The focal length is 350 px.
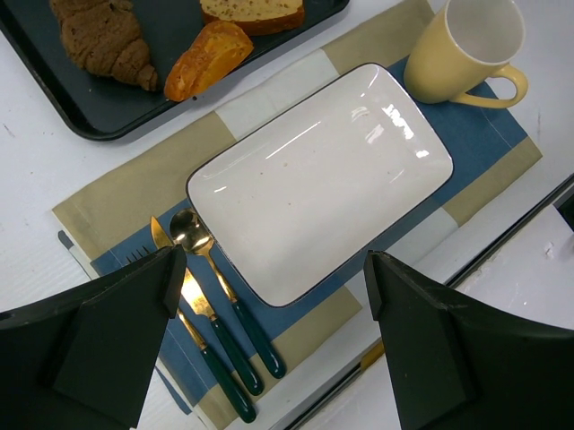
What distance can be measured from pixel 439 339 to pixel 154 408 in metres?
0.317

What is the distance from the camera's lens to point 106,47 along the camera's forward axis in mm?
317

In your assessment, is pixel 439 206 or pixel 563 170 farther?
pixel 563 170

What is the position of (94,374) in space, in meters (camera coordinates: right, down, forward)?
(-0.048, 0.039, 0.087)

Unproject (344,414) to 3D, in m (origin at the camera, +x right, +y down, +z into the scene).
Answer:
(0.056, 0.191, 0.339)

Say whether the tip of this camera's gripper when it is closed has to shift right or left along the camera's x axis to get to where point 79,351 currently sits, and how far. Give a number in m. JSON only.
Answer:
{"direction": "left", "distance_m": 0.042}

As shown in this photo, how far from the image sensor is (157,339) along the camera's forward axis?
12.8cm

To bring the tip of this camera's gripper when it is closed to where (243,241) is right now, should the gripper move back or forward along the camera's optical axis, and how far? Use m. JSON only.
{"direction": "forward", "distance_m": 0.191}

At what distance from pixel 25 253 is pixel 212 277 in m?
0.170

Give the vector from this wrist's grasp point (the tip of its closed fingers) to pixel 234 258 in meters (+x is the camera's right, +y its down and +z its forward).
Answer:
(-0.042, 0.020, 0.175)

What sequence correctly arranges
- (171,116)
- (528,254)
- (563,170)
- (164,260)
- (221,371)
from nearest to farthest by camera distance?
(164,260)
(221,371)
(171,116)
(528,254)
(563,170)

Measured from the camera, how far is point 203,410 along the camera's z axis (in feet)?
1.061

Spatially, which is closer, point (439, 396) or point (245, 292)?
point (439, 396)

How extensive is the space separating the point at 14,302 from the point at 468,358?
14.67 inches

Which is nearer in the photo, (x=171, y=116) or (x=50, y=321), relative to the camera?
(x=50, y=321)

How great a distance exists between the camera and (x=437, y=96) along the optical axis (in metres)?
0.377

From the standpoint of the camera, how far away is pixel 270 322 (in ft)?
1.126

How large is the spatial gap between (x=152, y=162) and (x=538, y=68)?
479mm

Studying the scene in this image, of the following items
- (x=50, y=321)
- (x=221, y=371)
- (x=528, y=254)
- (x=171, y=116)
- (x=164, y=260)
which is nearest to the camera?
(x=50, y=321)

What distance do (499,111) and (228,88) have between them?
0.315m

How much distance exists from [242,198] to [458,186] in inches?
9.42

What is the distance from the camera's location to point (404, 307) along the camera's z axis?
11.0 cm

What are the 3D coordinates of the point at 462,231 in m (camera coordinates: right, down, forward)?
(0.195, 0.015, 0.390)

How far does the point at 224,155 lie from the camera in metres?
0.338

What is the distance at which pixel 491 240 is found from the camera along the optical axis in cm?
39.5

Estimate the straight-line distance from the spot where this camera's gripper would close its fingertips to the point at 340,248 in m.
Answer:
0.206

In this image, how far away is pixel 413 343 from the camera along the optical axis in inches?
4.01
